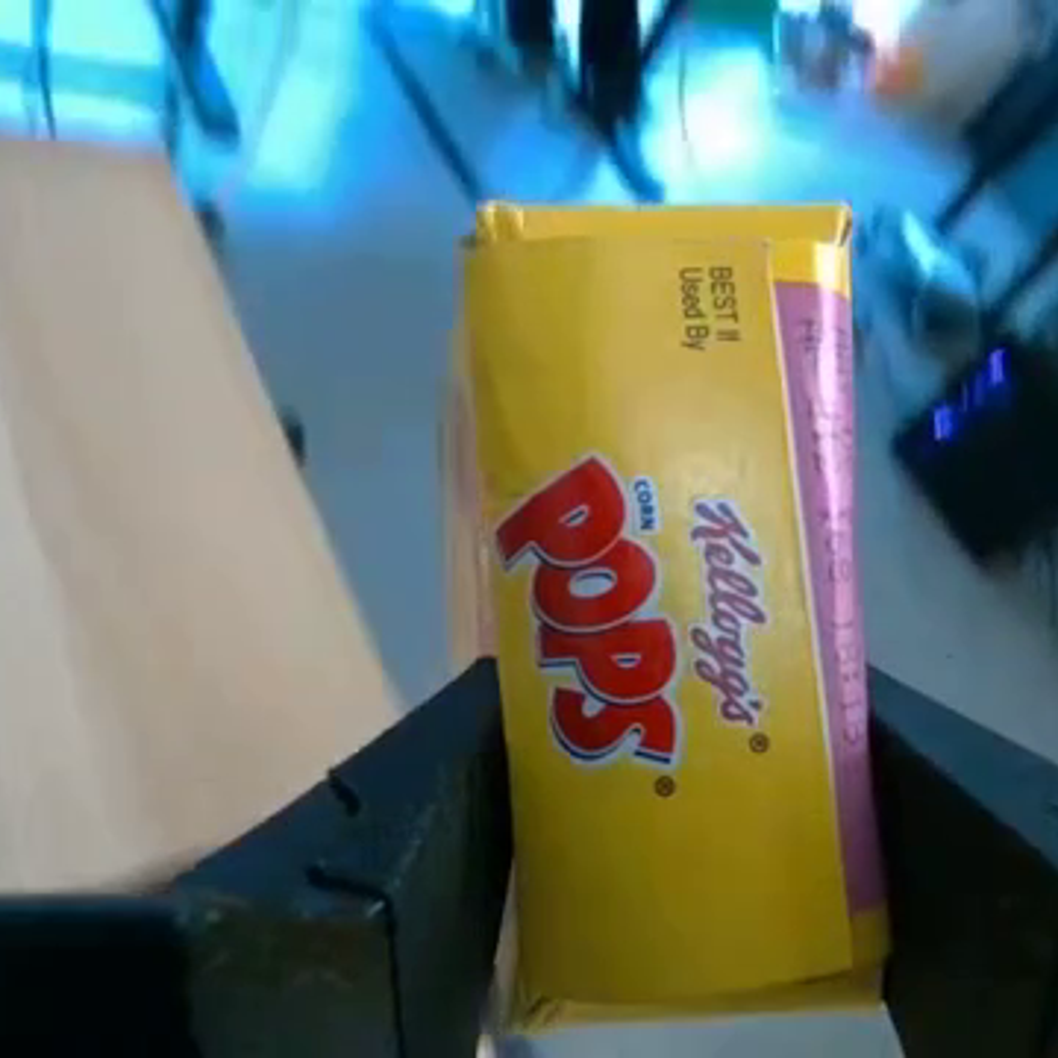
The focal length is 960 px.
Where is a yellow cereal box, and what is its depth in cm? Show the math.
Pixel: (659, 318)
Edges: (497, 617), (855, 599)
Size in the image = sqrt((855 - 497)**2 + (617 - 599)**2) = 358 px
Real size ~ 3.1 cm
Distance = focal length * real size / size in the image = 960 * 3.1 / 358 = 8.3 cm
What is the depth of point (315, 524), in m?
0.407
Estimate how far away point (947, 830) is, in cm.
7.4
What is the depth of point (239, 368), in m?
0.440
